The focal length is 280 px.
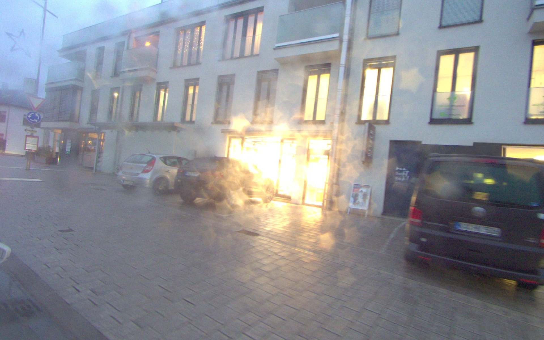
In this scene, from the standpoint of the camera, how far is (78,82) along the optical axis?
2116 cm

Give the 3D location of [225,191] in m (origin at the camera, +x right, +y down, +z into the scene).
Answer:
(-1.41, 0.39, 8.21)

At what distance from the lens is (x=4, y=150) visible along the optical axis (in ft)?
142

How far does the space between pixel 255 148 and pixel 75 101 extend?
16.7 m

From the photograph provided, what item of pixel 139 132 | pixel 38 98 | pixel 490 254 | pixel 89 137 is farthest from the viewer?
pixel 89 137

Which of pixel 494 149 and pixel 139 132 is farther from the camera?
pixel 139 132

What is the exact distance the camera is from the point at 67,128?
2145cm

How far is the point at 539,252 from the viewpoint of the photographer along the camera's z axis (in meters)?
3.66

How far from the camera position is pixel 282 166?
41.6 ft

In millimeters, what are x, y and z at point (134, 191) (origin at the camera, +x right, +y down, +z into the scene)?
(-5035, 490, 10158)

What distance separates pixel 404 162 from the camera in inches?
397

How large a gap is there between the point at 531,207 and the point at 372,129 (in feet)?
22.4

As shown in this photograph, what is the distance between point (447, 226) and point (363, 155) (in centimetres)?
648

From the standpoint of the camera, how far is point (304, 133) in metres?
11.7

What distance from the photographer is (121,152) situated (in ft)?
60.9

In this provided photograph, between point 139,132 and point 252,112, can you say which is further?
point 139,132

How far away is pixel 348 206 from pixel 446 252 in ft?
22.0

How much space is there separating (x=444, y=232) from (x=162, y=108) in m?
16.7

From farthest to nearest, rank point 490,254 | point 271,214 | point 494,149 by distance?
point 494,149
point 271,214
point 490,254

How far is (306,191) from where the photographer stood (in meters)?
12.0

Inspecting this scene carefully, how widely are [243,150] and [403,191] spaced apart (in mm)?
7373

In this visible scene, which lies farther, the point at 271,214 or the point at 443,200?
the point at 271,214

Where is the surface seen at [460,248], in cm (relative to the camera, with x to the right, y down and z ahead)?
(274, 99, 409)
